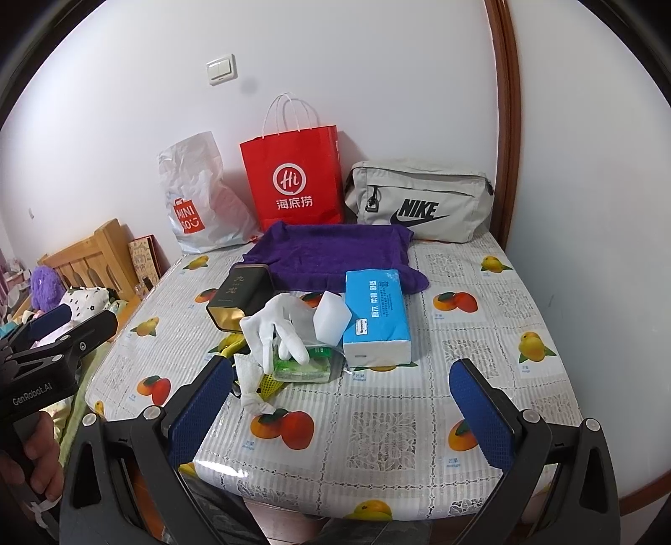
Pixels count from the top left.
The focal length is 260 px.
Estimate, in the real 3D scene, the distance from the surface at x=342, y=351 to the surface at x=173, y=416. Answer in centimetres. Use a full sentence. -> The 3D distance between the surface at x=342, y=351 and the surface at x=173, y=416 comes to 29.2 centimetres.
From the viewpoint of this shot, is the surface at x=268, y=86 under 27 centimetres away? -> no
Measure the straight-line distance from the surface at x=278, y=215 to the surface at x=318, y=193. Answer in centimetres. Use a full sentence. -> A string stretched from the surface at x=278, y=215 to the surface at x=318, y=193 would measure 12.9 centimetres.
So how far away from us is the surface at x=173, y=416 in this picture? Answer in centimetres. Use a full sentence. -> In camera coordinates, the surface at x=173, y=416 has a depth of 6.3 centimetres.
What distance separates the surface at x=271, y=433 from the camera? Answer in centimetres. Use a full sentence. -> The camera is separated from the surface at x=271, y=433 by 27.7 centimetres.
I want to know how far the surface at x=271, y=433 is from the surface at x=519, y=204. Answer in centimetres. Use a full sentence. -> In the real scene, the surface at x=271, y=433 and the surface at x=519, y=204 are separated by 81.1 centimetres, point to point.
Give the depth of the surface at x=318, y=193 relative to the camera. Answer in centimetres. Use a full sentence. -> The surface at x=318, y=193 has a depth from the camera of 61.2 centimetres.
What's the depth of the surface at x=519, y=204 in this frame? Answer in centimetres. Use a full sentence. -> From where the picture was taken, the surface at x=519, y=204 is about 60.0 centimetres away.
